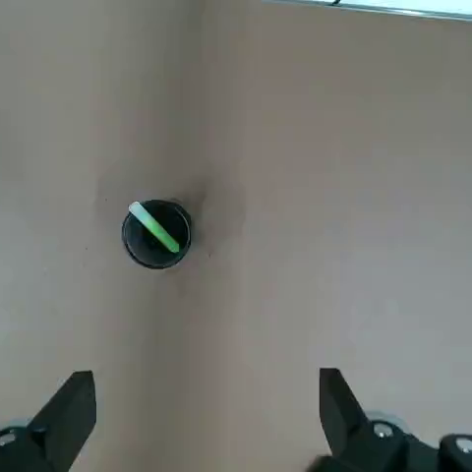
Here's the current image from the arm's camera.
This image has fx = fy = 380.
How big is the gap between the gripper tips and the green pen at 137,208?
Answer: 0.343 m
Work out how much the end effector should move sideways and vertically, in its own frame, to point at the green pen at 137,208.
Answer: left: 0.109 m / up: 0.053 m
